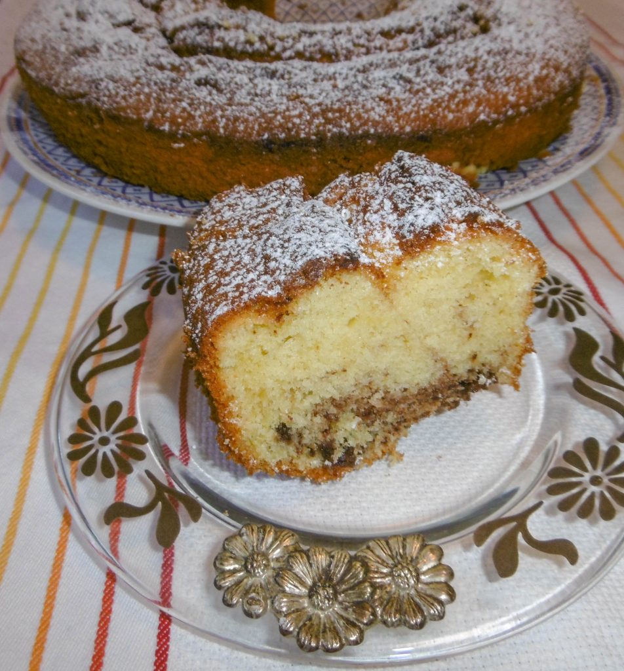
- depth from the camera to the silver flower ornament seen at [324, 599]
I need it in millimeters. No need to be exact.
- about 220 mm
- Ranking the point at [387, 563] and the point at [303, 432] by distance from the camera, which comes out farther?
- the point at [303, 432]
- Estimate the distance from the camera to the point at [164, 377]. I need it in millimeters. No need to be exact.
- about 285 mm
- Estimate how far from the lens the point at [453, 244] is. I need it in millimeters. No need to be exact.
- about 247 mm
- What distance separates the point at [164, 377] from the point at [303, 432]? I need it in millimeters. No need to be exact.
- about 49 mm
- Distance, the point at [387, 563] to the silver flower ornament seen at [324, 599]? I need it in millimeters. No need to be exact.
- about 18 mm
